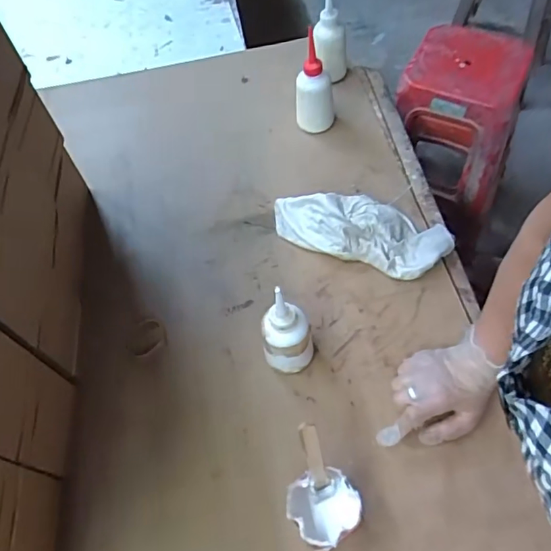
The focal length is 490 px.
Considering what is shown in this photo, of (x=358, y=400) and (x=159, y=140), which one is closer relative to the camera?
(x=358, y=400)

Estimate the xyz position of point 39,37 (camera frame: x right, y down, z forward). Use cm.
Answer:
(-54.6, -55.1, 112.3)

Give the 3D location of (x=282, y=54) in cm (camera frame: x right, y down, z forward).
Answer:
(1.4, -43.6, 95.8)

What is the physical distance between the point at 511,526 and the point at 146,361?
461mm

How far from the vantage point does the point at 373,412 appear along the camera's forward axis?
0.587 m

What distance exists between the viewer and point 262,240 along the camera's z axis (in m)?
0.727

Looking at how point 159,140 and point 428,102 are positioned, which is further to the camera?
point 428,102

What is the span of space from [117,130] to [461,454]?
0.771m

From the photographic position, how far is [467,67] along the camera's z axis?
1.194 m

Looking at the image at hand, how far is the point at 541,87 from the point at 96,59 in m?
1.613

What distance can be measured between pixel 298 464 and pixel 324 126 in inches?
21.36

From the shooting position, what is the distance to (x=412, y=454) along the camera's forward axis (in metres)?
0.558

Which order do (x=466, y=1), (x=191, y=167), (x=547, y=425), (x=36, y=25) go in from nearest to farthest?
(x=547, y=425) → (x=191, y=167) → (x=36, y=25) → (x=466, y=1)

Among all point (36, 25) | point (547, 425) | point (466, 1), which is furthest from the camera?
point (466, 1)

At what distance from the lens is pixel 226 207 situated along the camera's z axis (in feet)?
2.547

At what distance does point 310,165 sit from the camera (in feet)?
2.633

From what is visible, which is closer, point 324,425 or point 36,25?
point 324,425

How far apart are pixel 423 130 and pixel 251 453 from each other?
38.02 inches

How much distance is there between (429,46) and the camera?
4.031 ft

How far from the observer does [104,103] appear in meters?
0.921

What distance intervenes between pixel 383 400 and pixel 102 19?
1119mm

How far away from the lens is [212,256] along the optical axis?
73.9 centimetres

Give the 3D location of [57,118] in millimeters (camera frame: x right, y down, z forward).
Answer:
(-398, -287, 887)
